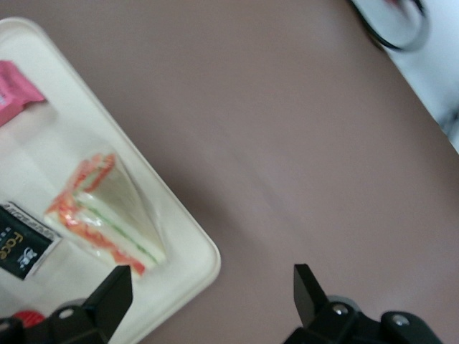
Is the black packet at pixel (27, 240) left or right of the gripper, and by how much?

21.0 cm left to line up with the black packet at pixel (27, 240).

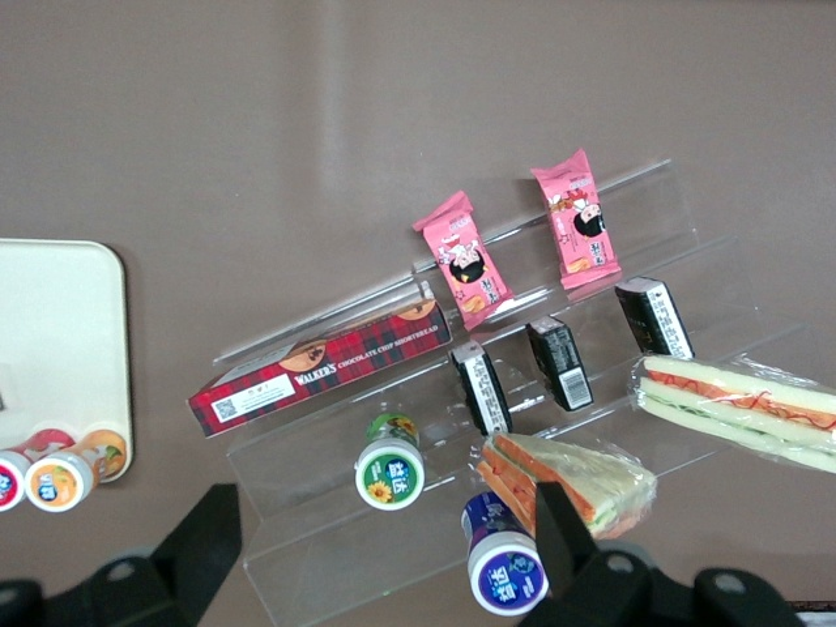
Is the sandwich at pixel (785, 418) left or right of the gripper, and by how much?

25.8 cm right to line up with the sandwich at pixel (785, 418).

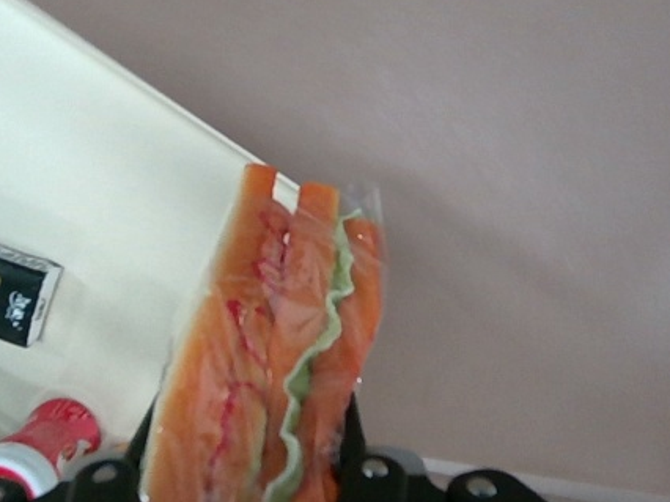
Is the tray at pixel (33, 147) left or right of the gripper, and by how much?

16.4 cm left to line up with the tray at pixel (33, 147).

